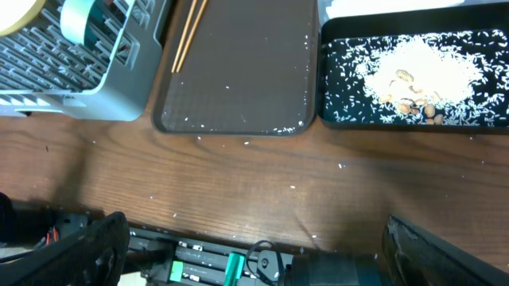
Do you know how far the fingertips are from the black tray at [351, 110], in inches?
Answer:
Measured at the fingertips, my distance to the black tray at [351, 110] is 13.4 in.
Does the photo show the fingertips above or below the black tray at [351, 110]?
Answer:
The fingertips appear below the black tray at [351, 110] in the photo.
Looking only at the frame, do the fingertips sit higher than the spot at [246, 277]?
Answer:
Yes.
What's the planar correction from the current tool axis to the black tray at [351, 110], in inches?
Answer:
The in-plane displacement from the gripper axis to the black tray at [351, 110] amounts to 5.8 in to the right and 1.8 in down.
